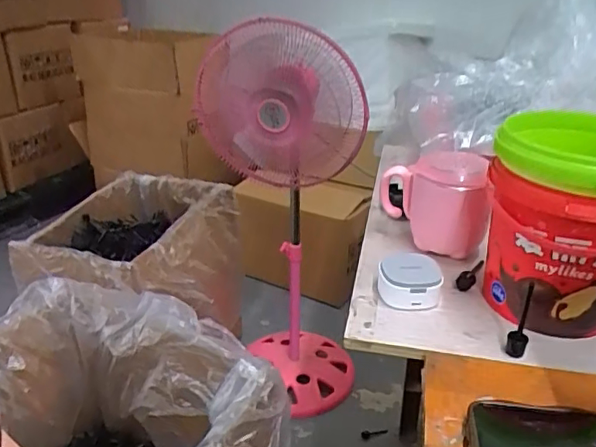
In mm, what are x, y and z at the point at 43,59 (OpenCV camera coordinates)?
(-1064, -688, 2285)

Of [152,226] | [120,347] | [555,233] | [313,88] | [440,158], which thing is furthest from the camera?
[152,226]

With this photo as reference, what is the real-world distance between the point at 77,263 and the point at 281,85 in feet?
1.75

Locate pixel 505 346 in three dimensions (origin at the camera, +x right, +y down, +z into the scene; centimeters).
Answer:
(16.1, 9.6, 42.6)

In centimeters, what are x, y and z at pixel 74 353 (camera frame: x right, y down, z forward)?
(-37.8, 21.9, 92.4)

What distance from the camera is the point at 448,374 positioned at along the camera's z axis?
398 millimetres

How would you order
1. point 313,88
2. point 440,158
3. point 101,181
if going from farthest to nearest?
1. point 101,181
2. point 313,88
3. point 440,158

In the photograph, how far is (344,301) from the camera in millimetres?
1678

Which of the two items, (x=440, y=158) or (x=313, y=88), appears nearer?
(x=440, y=158)

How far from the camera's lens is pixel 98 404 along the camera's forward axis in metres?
0.94

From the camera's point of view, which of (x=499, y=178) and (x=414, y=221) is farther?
(x=414, y=221)

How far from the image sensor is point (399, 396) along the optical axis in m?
1.32

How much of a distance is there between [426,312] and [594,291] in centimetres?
12.9

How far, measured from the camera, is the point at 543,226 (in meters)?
0.40

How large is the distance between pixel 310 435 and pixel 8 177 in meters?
1.64

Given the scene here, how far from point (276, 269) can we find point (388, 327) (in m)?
1.24

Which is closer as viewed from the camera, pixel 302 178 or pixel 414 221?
pixel 414 221

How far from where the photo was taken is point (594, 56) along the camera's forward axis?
0.62m

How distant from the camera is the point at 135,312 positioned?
0.84 meters

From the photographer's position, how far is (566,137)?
456 millimetres

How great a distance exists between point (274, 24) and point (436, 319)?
72.5cm

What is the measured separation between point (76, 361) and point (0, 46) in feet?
5.57

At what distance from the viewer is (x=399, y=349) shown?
1.420 ft
